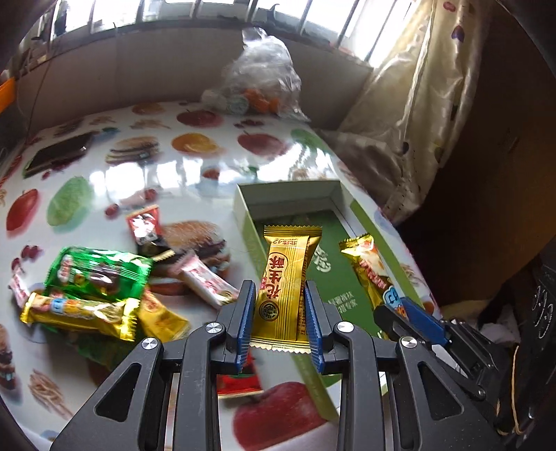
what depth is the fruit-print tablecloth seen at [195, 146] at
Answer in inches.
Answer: 12
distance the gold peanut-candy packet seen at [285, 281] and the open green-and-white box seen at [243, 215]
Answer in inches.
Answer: 4
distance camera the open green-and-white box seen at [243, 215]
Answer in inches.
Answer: 8
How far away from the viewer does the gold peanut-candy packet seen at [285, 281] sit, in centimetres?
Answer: 12
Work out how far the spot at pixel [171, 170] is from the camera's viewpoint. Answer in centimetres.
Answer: 26
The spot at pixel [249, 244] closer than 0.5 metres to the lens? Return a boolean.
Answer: True
